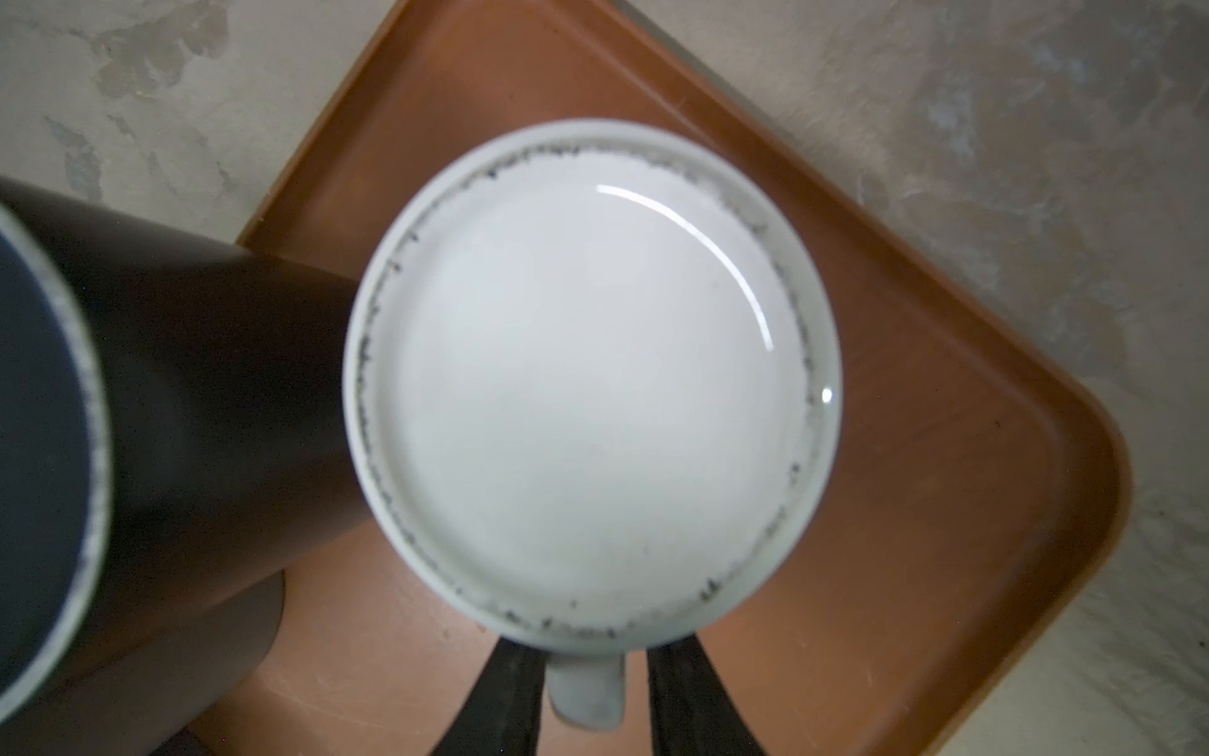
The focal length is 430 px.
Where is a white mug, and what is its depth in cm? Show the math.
Pixel: (594, 344)
Edges: (412, 200), (772, 572)
Span in the image = √((772 - 412)² + (572 - 200)²) = 518 px
Actual span ≈ 7.5 cm
Distance from the camera = focal length · actual span / span in the image = 430 · 7.5 / 518 = 6.2 cm
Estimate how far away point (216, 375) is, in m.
0.070
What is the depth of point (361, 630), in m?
0.155
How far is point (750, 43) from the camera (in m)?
0.142
